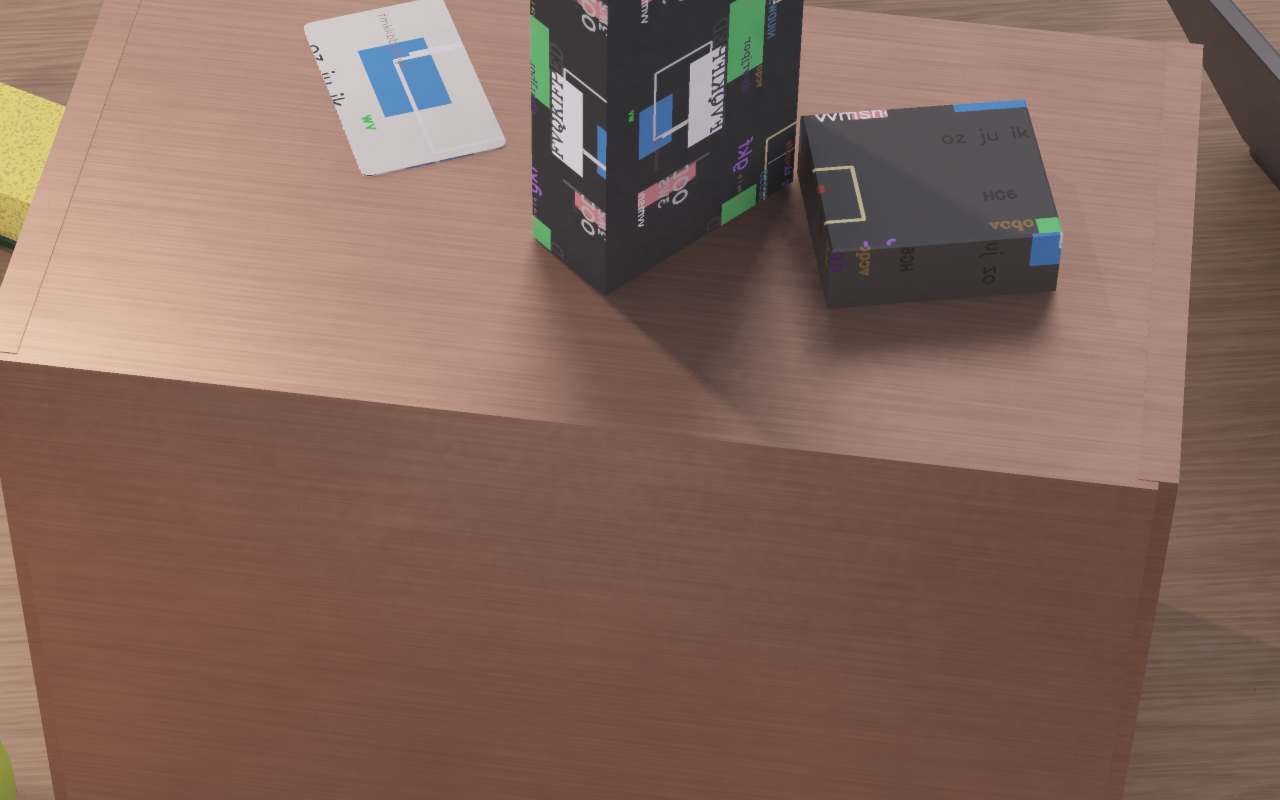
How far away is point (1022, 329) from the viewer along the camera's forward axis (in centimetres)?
128.5

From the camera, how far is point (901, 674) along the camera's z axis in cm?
132.4

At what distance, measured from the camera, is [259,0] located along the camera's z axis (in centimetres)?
139.6

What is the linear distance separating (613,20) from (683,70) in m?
0.05

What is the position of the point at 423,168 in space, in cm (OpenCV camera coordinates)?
(-7.8, -8.3, 133.5)

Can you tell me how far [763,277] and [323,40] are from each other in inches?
7.90

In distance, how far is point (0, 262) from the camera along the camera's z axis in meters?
1.74

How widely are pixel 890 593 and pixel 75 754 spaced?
0.34m

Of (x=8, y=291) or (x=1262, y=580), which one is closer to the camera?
(x=8, y=291)

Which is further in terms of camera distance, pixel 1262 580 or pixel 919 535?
pixel 1262 580

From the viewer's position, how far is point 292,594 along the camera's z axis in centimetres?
133.9

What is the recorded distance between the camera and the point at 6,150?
68.23 inches

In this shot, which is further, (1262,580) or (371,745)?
(1262,580)

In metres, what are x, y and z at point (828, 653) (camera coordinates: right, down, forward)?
(0.067, 0.090, 1.321)

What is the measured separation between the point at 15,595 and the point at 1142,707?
19.03 inches

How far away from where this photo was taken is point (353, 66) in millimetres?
1371

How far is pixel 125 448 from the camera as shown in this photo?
1.29 metres

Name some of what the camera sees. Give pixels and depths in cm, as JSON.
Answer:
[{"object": "card", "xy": [403, 87], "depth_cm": 136.3}]
